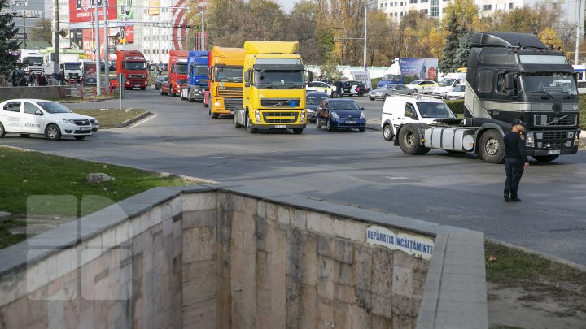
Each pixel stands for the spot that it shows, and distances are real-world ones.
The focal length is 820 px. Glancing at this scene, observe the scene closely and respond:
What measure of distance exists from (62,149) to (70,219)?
51.3ft

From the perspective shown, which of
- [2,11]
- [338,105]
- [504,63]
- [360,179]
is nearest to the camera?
[360,179]

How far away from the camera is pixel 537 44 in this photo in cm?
2464

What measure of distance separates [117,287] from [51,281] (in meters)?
1.79

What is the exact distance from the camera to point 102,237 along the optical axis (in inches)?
375

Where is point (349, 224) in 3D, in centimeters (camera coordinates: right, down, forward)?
(76, 81, 1097)

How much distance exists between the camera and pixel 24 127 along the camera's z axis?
99.8 feet

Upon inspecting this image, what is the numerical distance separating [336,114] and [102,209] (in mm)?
26530

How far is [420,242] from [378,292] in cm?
93

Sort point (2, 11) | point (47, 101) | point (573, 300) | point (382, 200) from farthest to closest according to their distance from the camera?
point (2, 11) → point (47, 101) → point (382, 200) → point (573, 300)

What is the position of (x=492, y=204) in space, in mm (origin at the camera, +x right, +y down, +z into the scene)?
(3975, 793, 16250)

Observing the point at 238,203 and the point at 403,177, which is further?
the point at 403,177

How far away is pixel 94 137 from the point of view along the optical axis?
31297 millimetres

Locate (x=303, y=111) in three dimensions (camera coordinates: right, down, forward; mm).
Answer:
(424, -2204, 34031)

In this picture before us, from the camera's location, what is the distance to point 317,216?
11438mm

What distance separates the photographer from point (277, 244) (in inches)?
480

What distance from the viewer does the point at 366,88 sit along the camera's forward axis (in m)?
76.7

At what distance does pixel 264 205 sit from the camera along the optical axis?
12367mm

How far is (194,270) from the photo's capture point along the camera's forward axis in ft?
42.7

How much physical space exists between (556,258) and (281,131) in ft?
84.3

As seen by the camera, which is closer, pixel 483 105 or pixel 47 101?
pixel 483 105

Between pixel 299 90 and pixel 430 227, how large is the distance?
2367 cm

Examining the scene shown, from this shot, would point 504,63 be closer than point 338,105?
Yes
